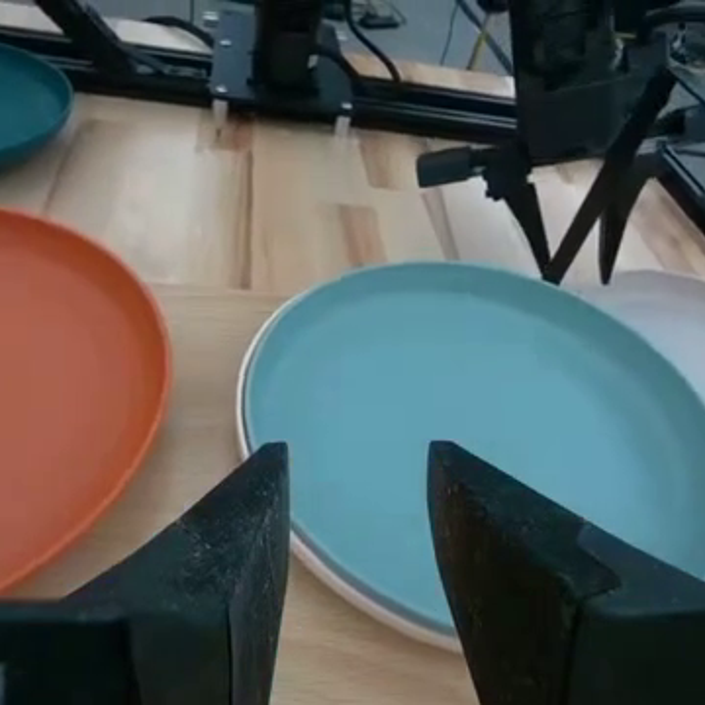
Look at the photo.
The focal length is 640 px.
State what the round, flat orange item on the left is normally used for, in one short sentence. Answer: It is normally used for serving or holding food.
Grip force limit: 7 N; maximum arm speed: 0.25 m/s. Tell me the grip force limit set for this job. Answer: 7 N
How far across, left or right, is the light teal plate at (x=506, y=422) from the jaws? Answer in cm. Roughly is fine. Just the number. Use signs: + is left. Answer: -8
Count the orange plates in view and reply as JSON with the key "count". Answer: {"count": 1}
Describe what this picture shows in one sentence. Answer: A gripper's two black fingers reach over a wooden table set with colourful round plates, with black robot equipment in the background.
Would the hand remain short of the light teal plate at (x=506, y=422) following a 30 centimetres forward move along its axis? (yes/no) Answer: no
